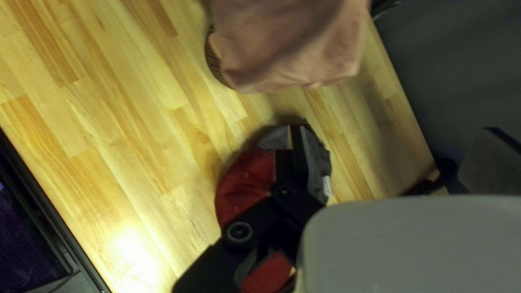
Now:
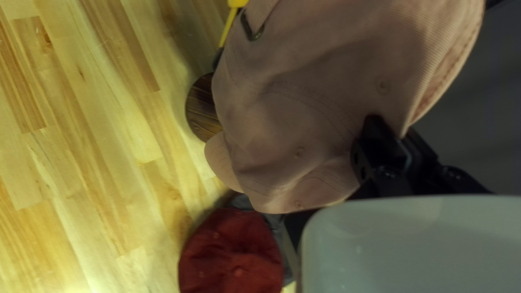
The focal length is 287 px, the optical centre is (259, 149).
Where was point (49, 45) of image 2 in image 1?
out of view
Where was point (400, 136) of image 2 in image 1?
on the gripper
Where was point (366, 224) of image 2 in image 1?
on the gripper
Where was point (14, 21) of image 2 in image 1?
out of view
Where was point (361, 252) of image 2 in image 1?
on the gripper
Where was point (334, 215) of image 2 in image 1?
on the gripper
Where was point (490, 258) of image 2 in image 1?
on the gripper
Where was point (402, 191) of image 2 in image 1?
on the gripper
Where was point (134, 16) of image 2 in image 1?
out of view
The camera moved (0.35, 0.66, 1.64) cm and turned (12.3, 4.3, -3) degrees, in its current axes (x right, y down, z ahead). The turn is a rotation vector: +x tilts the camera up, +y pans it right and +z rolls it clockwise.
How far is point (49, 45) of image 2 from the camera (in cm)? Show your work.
Match in image 1: out of view, so can't triangulate
Depth by eye ≈ 48.4 cm
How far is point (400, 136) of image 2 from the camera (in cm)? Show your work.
Match in image 1: it moves with the camera, so can't triangulate
Depth by eye ≈ 13.0 cm
